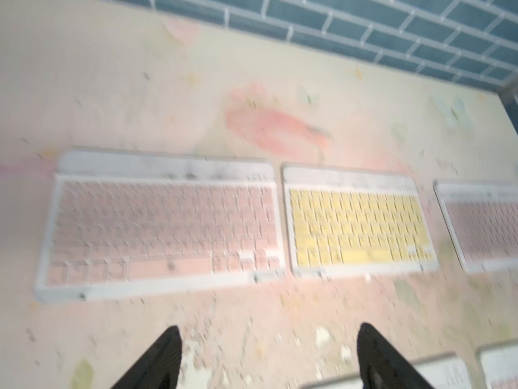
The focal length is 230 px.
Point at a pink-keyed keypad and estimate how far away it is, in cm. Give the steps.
Location: (132, 231)
Opposite edges: (156, 184), (163, 278)
Size in pixels = sqrt((163 - 156)^2 + (278 - 184)^2) = 94 px
Physical size ≈ 9.9 cm
Depth = focal length * physical size / size in pixels = 230 * 9.9 / 94 = 24.2 cm
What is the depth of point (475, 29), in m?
0.47
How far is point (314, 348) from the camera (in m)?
0.27
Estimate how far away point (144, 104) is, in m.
0.31
